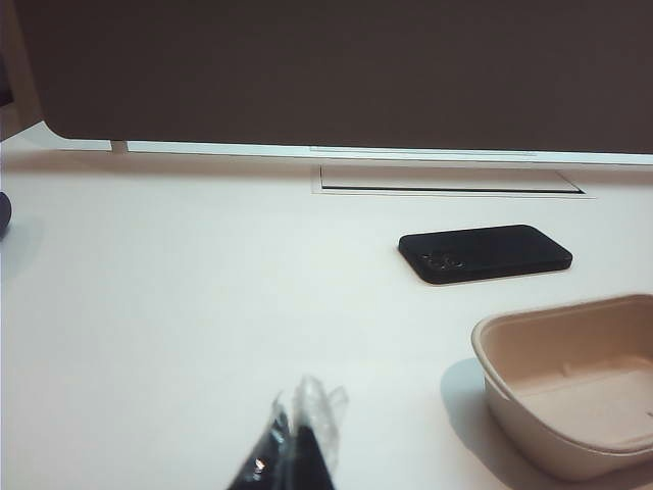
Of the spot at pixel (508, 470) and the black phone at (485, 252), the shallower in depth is the spot at pixel (508, 470).
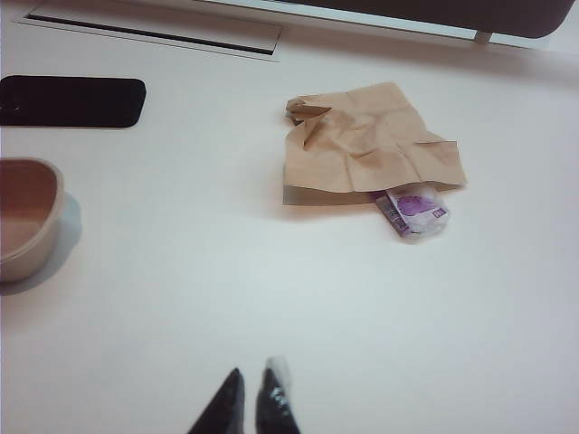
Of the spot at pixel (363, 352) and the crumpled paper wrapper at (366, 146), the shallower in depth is the spot at pixel (363, 352).
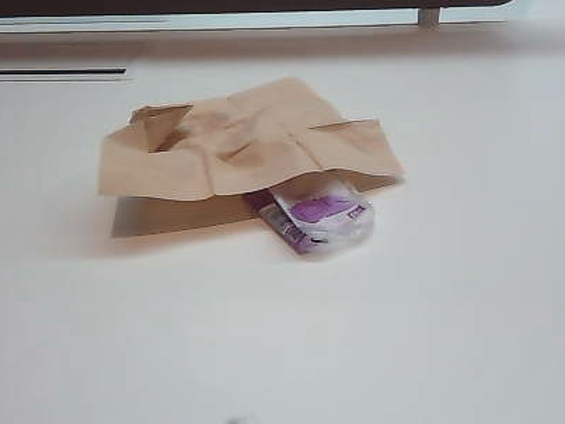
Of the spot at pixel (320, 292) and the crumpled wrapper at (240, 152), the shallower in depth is the spot at pixel (320, 292).
